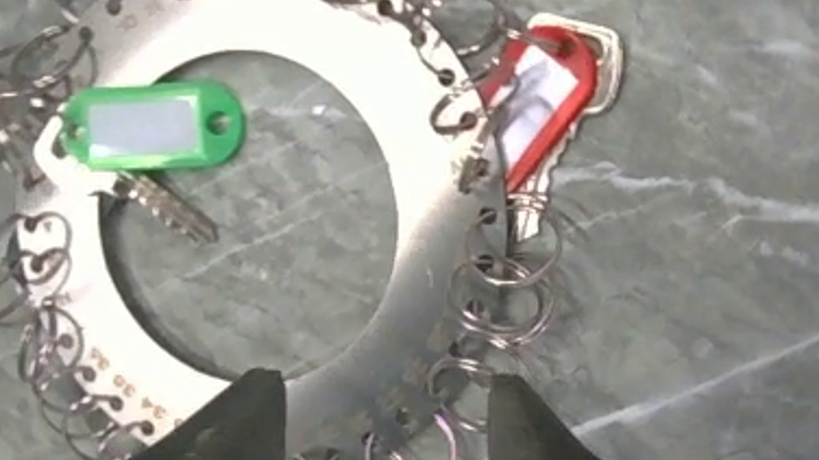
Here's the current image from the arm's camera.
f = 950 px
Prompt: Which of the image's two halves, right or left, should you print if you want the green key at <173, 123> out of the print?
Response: right

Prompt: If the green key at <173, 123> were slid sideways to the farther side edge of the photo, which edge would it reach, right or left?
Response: right

